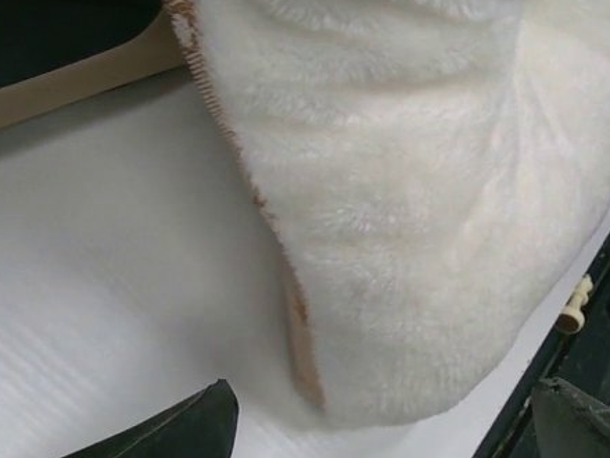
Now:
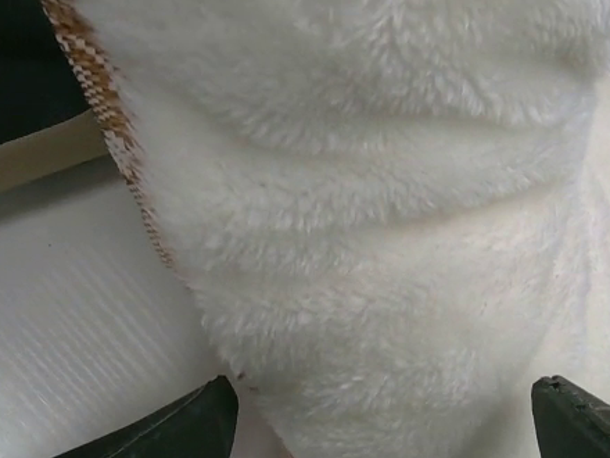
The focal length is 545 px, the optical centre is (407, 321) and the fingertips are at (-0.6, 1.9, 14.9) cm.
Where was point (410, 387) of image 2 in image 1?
[385, 215]
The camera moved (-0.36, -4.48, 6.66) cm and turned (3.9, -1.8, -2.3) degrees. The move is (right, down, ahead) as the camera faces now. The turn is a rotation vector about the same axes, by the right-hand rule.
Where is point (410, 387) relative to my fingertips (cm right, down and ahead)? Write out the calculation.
Match in image 1: (385, 215)
Lens distortion: small
With the camera's turn undone = (385, 215) rotated by (-3.9, 1.8, 2.3) degrees = (406, 253)
Disparity in y = 253 − 387 = -134 px
Pixels from centre = 253 − 321 = -68 px
Depth = (focal length × move down − pixels from centre × move ahead) / disparity = (545 × (-4.48) − (-68) × 6.66) / (-134) = (-2441.6 − (-452.88)) / (-134) = -1988.72 / (-134) = 14.8 cm
Right of the camera = (x − centre x) × depth / focal length = (410 − 407) × 14.8 / 545 = 0.1 cm
Down from the camera = (y − centre y) × depth / focal length = (387 − 321) × 14.8 / 545 = 1.8 cm
Offset = (right, down, depth) − fingertips = (0.1, 1.8, 14.8) − (-0.6, 1.9, 14.9) = (0.7, -0.1, -0.1) cm
Between the fingers? yes
